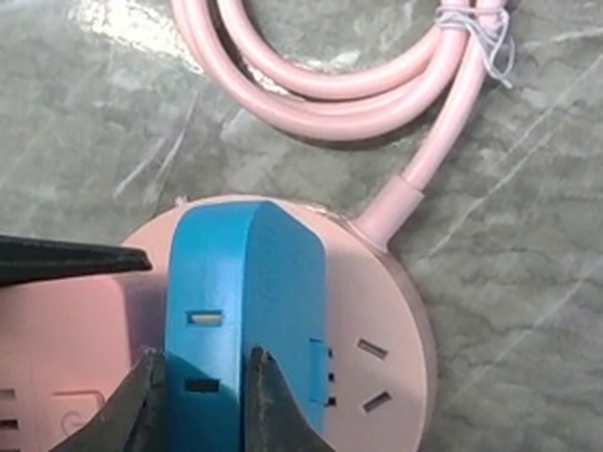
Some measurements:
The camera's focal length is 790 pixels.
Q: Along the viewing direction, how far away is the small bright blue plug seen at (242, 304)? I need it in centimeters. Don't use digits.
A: fourteen centimetres
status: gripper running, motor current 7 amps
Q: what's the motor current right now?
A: 7 amps
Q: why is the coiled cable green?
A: the coiled cable is actually pink, not green.
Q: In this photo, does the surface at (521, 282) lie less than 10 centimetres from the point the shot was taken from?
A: no
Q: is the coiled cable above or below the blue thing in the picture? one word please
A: above
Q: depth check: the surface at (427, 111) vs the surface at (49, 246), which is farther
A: the surface at (427, 111)
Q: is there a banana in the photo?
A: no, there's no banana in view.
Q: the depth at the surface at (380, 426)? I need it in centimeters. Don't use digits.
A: twenty-one centimetres
